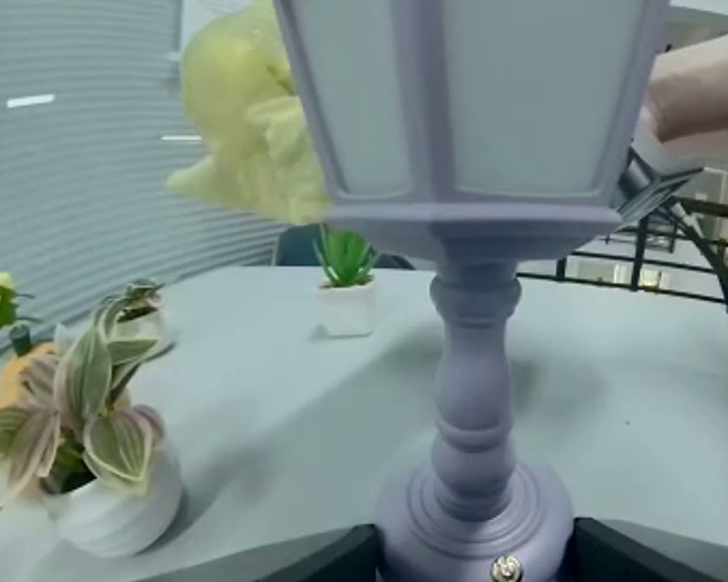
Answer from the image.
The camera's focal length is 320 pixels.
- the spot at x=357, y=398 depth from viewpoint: 202 millimeters
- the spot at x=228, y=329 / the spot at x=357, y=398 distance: 231 millimeters
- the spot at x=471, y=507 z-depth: 73 millimeters
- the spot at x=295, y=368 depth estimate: 258 millimeters
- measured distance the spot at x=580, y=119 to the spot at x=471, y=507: 92 millimeters
